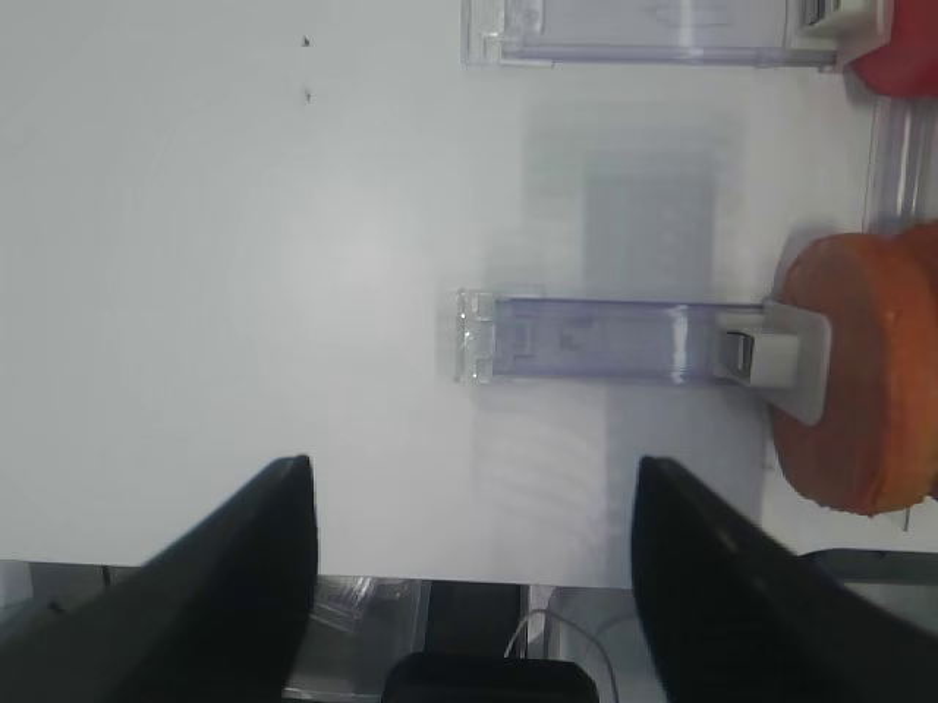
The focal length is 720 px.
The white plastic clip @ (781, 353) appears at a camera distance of 256 millimeters.
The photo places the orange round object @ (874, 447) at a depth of 210 millimeters.
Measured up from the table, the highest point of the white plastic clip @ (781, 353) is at 59 millimeters.
